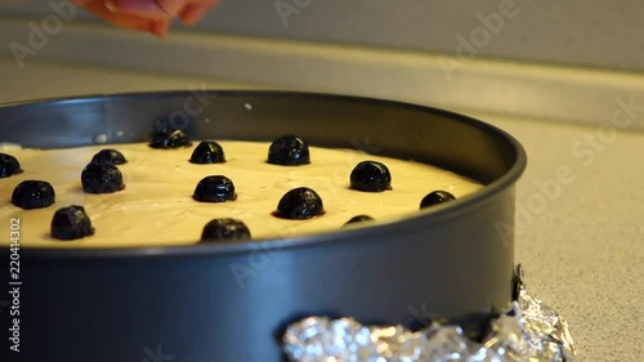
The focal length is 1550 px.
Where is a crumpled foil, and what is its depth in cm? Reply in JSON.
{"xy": [435, 340], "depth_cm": 57.5}
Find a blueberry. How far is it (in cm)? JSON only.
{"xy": [224, 231], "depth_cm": 60.1}
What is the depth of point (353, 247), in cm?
54.9
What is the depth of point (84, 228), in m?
0.647
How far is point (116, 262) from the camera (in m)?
0.526
